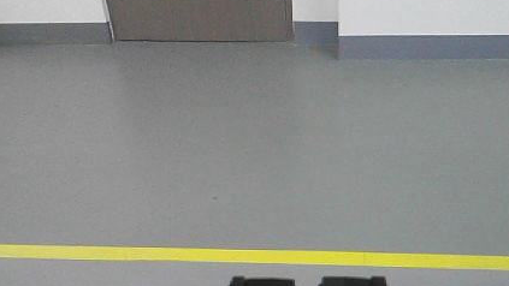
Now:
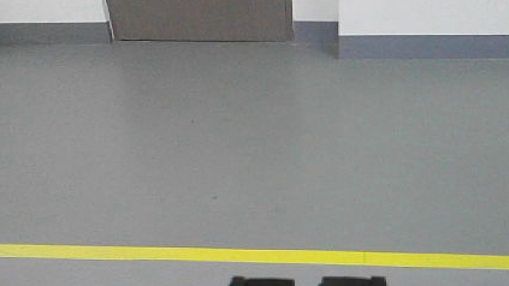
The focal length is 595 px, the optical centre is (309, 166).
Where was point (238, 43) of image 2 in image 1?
[238, 44]
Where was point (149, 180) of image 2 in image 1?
[149, 181]
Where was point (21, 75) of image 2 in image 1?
[21, 75]
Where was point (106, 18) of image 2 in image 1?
[106, 18]
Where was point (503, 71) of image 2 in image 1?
[503, 71]
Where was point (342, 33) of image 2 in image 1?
[342, 33]
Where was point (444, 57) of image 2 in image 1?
[444, 57]
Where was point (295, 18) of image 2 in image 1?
[295, 18]
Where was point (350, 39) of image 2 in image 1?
[350, 39]
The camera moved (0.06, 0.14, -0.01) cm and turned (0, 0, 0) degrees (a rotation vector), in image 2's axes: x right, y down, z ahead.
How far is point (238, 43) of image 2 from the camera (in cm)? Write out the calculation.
Match in image 1: (238, 44)
Lens distortion: small
With the camera's turn undone = (238, 44) rotated by (0, 0, 0) degrees = (238, 44)
Parallax in y = 44 - 43 = 1 px, too small to triangulate
Depth by eye ≈ 291.7 cm
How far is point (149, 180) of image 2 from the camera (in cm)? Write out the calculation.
Match in image 1: (149, 181)
Lens distortion: small
With the camera's turn undone = (149, 181) rotated by (0, 0, 0) degrees = (149, 181)
Parallax in y = 181 - 180 = 1 px, too small to triangulate
Depth by eye ≈ 184.9 cm
